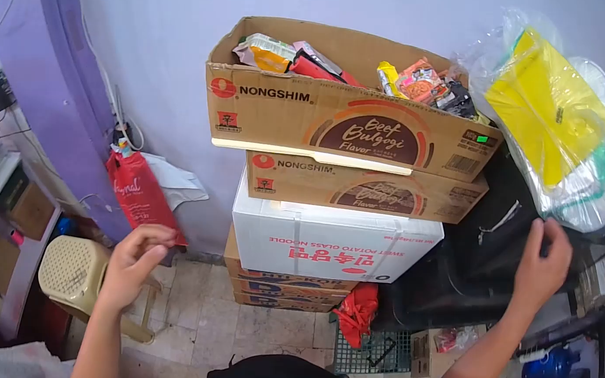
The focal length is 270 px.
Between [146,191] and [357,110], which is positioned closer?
[357,110]

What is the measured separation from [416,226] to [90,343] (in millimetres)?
670

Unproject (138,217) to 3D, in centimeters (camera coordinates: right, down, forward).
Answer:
(-60.1, 9.9, 85.9)

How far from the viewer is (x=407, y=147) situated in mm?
437

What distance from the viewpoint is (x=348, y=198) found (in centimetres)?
56.2

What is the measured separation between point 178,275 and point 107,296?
1.240 meters

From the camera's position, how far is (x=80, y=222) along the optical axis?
1.210 m

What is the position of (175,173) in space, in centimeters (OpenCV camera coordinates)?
(-45.7, -6.2, 89.8)

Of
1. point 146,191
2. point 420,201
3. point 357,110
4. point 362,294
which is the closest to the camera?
point 357,110

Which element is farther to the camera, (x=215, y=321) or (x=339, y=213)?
(x=215, y=321)

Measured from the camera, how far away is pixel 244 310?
1.284m

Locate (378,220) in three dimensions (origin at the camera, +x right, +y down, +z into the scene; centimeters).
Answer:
(17.4, 6.9, 59.2)

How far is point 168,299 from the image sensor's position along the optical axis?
1265 mm

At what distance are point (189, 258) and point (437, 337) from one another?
1356 mm

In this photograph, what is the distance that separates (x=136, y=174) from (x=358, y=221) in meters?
0.690

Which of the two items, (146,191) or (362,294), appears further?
(362,294)

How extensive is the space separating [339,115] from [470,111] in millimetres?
230

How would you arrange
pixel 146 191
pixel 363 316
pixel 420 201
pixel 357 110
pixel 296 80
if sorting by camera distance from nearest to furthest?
pixel 296 80, pixel 357 110, pixel 420 201, pixel 146 191, pixel 363 316

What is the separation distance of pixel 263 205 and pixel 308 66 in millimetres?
309

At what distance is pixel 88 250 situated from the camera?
0.768m

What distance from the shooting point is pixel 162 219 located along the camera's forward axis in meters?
0.866

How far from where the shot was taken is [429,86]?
0.509 metres

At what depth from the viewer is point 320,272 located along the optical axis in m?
0.791
